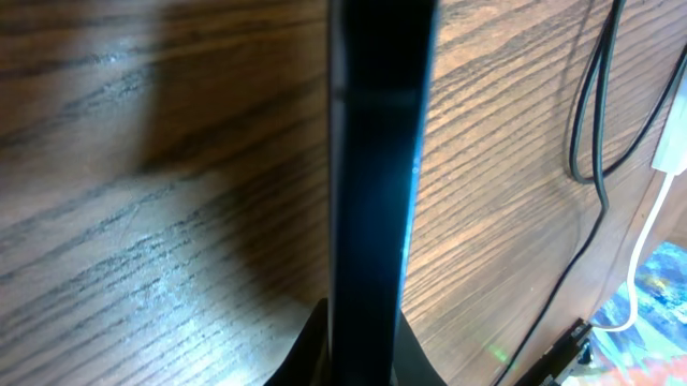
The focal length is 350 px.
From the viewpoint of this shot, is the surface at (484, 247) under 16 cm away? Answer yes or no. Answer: no
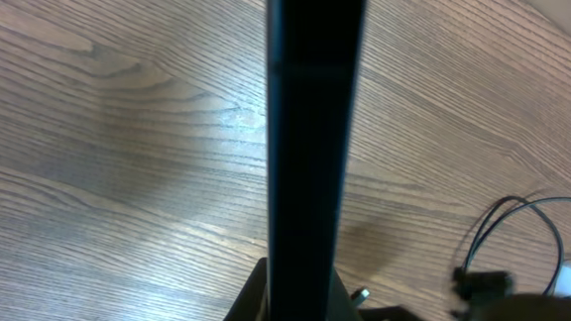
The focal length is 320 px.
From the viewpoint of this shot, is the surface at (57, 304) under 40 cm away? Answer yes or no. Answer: yes
